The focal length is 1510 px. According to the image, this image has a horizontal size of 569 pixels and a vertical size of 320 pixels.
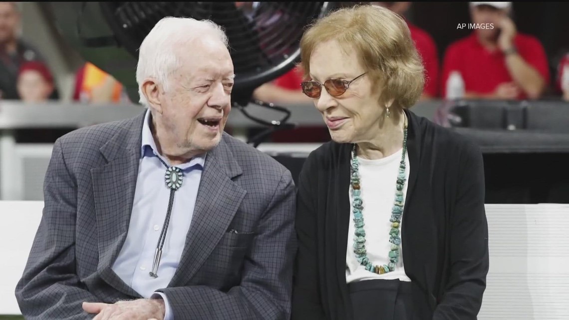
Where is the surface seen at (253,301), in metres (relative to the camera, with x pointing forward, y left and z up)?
(3.36, 0.07, -0.31)

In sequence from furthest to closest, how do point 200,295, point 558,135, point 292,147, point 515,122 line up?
point 292,147 > point 515,122 > point 558,135 > point 200,295

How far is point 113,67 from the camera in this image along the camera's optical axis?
13.8 ft

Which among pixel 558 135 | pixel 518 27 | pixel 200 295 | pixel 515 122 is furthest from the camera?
pixel 518 27

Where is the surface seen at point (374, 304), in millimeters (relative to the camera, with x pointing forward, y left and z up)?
(3428, -205, -328)

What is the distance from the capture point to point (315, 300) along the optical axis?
3.60 metres

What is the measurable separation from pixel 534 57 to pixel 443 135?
17.9ft

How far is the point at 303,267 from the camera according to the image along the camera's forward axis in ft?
11.8

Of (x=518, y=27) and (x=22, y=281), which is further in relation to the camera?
(x=518, y=27)

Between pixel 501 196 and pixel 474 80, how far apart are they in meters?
4.92

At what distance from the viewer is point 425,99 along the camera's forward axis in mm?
8547

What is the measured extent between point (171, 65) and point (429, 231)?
0.69 meters

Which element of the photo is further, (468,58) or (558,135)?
(468,58)

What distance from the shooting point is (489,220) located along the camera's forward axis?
12.4 feet

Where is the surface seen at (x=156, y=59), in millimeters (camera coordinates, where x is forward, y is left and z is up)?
(3365, 286, 225)

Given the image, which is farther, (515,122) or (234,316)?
(515,122)

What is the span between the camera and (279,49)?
4207mm

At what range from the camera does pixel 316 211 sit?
3566mm

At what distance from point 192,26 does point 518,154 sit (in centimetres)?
105

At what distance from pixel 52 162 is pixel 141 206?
0.23 metres

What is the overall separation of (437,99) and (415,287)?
5.01 m

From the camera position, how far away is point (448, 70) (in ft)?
29.9

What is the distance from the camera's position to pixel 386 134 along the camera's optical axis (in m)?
3.53
